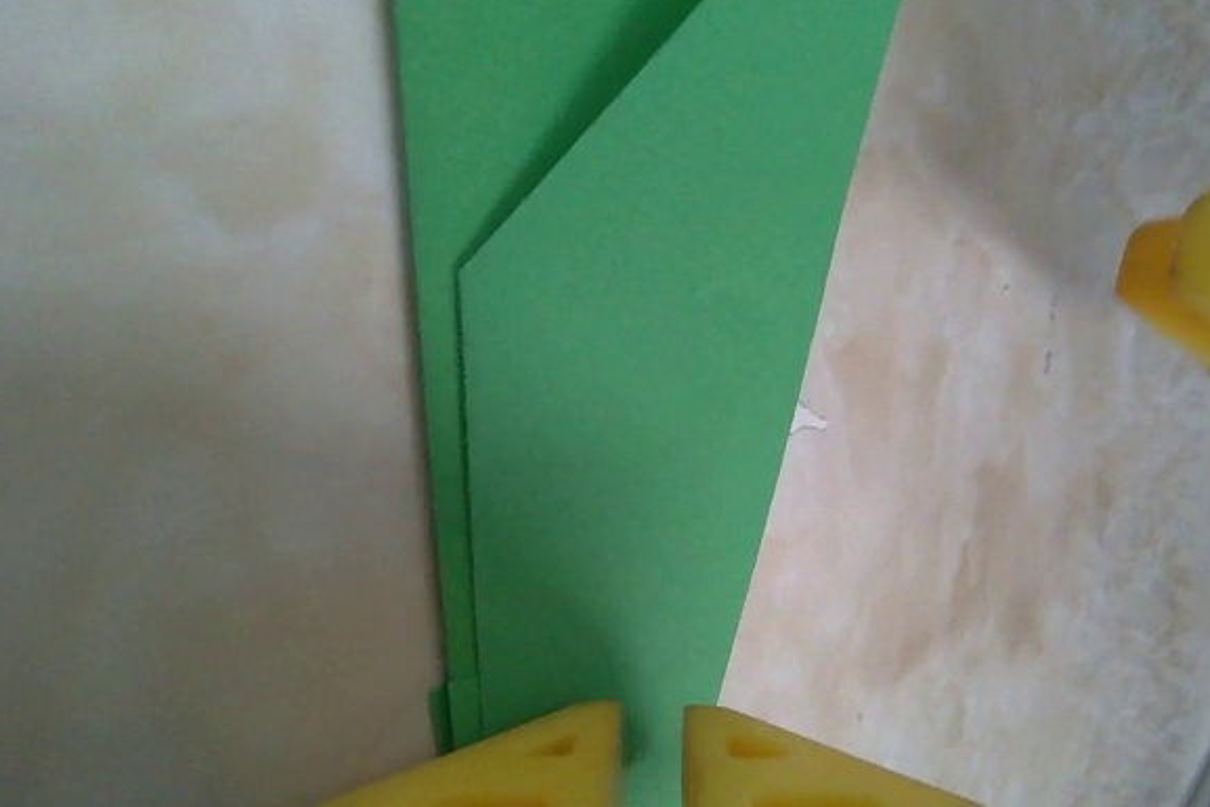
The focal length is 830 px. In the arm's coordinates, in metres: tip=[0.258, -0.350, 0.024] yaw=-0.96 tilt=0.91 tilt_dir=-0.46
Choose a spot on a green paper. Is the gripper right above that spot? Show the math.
Green paper: at (638, 107)
Going straight down, the gripper lands at: (632, 738)
Offset right in the image ~ -0.008 m
Offset up in the image ~ 0.068 m
Image right, in the arm's axes = (cos(yaw), sin(yaw)) = (cos(-0.96), sin(-0.96)) = (0.574, -0.819)
Image up, in the arm's axes = (-sin(yaw), cos(yaw)) = (0.819, 0.574)
Move = offset right * image right + offset up * image up = -0.008 * (0.574, -0.819) + 0.068 * (0.819, 0.574) = (0.051, 0.046) m
Target = tip + move = (0.258, -0.350) + (0.051, 0.046) = (0.309, -0.304) m
Distance to move = sqrt(0.051**2 + 0.046**2) = 0.069 m
Lined up (within 0.02 m)? 0.069 >= 0.02, so no
